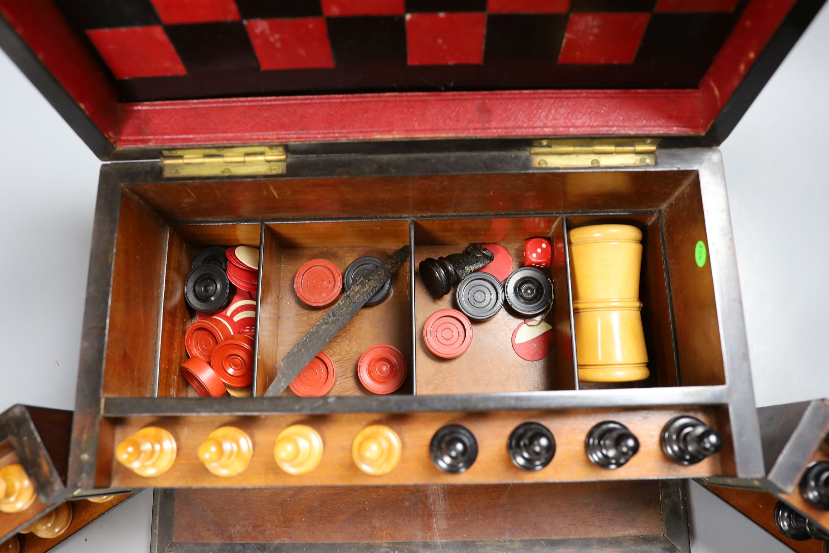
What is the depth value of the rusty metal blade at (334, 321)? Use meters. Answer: That's 0.34 meters.
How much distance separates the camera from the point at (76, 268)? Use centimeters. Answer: Around 41 centimeters.
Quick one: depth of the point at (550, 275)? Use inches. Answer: Depth: 14 inches.
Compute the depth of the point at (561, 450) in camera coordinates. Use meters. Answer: It's roughly 0.28 meters from the lens.
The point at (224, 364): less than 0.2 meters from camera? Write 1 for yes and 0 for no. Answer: 0
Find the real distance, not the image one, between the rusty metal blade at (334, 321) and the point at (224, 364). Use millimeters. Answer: About 70 millimeters apart.
